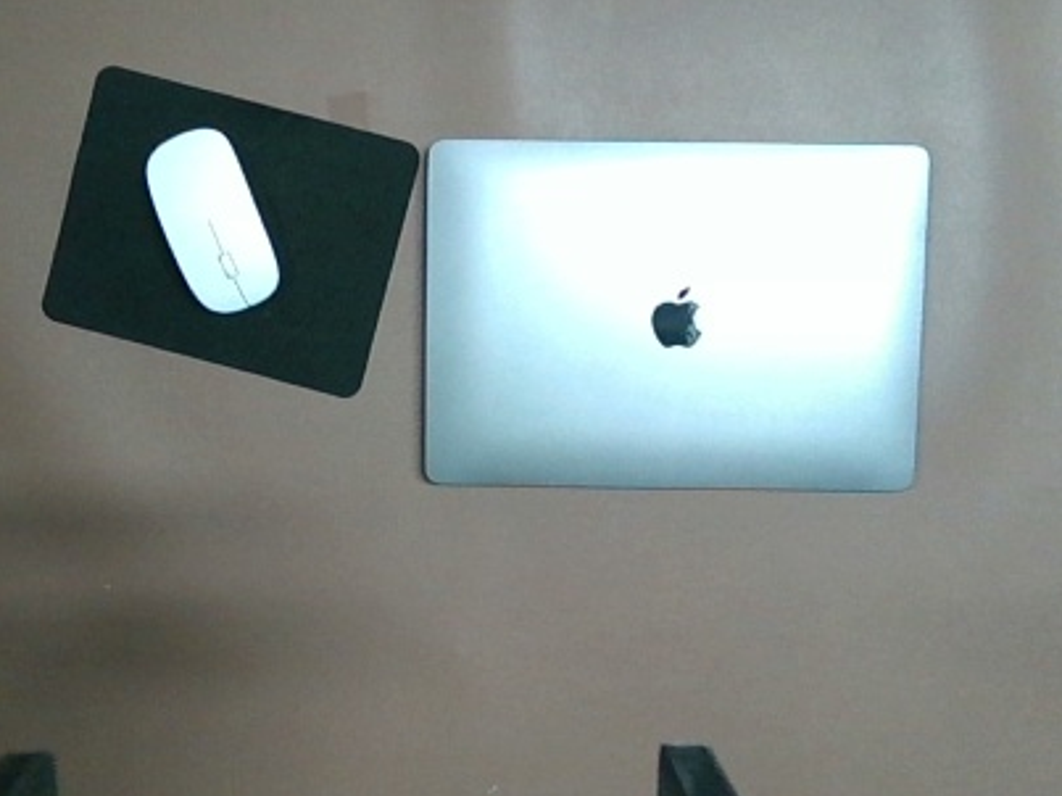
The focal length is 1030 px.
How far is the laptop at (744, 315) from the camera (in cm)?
62.9
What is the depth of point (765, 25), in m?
0.616
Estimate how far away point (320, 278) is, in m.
0.634
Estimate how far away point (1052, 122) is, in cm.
61.4
